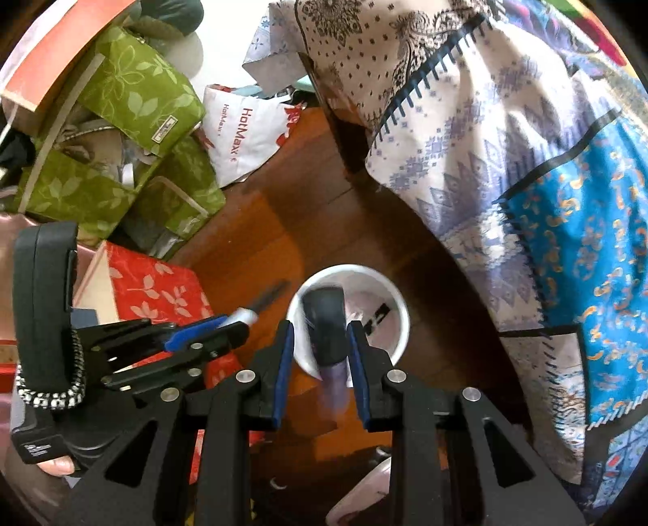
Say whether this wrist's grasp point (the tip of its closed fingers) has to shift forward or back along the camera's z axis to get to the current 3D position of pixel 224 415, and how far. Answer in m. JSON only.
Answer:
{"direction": "back", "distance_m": 0.071}

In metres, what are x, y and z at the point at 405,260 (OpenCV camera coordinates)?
(0.201, -0.017, 0.535)

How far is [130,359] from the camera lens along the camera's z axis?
0.414 feet

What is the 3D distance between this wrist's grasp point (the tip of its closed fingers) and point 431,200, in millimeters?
150

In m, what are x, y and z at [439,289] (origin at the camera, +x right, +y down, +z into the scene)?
(0.270, 0.048, 0.497)

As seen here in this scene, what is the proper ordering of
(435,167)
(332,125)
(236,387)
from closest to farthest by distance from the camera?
(236,387) < (435,167) < (332,125)

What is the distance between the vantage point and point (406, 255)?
0.537 m

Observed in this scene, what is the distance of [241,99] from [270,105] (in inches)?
3.43

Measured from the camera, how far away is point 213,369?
1.626 ft

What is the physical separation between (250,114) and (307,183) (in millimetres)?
261

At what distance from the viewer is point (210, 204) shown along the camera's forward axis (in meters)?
0.693

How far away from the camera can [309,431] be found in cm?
50.7

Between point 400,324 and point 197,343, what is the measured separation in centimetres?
28.2

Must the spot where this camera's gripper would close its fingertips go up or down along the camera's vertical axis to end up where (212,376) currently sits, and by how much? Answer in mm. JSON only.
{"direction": "down", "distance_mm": 199}

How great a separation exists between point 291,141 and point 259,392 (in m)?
0.776

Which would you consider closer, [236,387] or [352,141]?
[236,387]

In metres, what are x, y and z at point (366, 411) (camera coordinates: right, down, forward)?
(0.016, 0.044, 0.067)

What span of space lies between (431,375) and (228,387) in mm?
513

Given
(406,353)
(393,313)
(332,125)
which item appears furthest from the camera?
(406,353)

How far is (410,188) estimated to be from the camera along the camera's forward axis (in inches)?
7.69

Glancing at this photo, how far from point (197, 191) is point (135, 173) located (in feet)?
0.777

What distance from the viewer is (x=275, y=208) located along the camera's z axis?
66.9 cm

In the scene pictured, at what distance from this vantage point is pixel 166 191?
561 mm

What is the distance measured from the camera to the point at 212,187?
67.6 centimetres

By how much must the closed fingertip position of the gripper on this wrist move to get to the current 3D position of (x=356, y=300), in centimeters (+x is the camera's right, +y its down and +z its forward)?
(8.3, 3.1, 38.2)

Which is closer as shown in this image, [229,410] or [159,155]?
[229,410]
